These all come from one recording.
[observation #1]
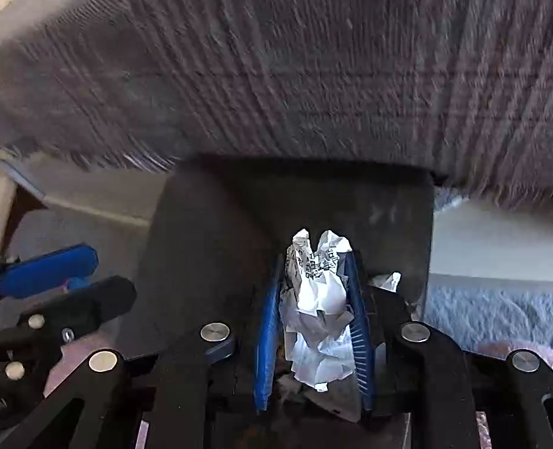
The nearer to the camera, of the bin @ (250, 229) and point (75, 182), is the bin @ (250, 229).
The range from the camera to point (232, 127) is 20 cm.
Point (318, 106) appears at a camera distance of 16 cm.
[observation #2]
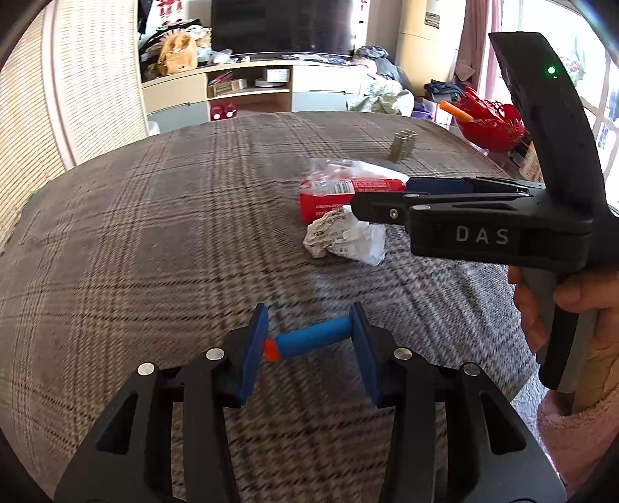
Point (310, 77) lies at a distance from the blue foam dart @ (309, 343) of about 149 cm.
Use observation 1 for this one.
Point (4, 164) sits 58 cm from the camera.
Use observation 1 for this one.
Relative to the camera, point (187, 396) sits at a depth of 7 cm.
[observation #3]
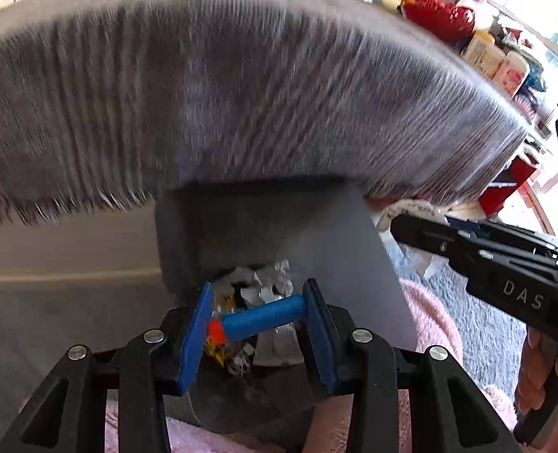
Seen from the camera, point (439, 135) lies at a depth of 21 cm.
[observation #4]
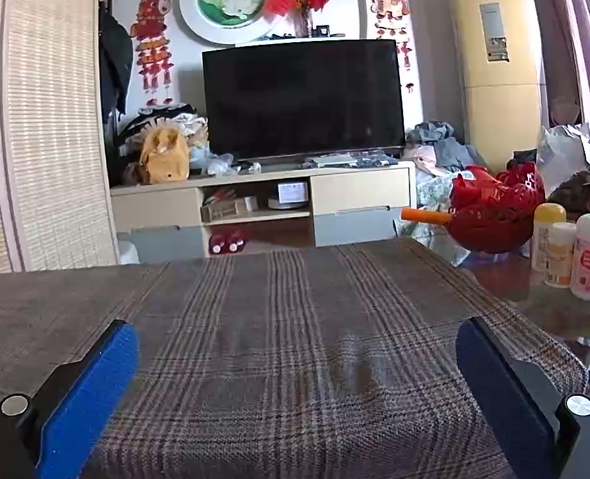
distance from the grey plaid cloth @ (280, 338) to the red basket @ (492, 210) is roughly 40 cm
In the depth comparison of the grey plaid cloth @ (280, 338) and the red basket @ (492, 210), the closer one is the grey plaid cloth.
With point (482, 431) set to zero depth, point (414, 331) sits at 14 cm.
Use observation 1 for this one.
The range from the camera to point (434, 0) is 9 cm.
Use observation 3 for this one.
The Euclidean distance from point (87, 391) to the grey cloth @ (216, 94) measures 14 cm.
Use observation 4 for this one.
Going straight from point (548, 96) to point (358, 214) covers 127 cm.
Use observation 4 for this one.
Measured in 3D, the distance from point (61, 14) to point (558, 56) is 228 cm.
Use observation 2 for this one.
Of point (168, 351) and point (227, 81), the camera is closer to point (168, 351).
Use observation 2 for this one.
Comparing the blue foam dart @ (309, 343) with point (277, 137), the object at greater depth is point (277, 137).
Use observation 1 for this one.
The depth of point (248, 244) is 23 cm.
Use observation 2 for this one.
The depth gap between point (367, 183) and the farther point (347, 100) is 114 cm.
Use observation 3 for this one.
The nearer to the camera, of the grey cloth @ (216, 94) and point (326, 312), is point (326, 312).
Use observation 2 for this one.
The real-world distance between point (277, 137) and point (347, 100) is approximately 133 cm.
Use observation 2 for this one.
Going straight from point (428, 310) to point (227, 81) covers 152 cm.
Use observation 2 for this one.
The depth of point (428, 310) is 14 cm.
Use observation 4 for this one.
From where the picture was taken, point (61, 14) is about 93 cm away.
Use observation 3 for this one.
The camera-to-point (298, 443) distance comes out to 28 cm.
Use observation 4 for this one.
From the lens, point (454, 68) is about 212 cm away.
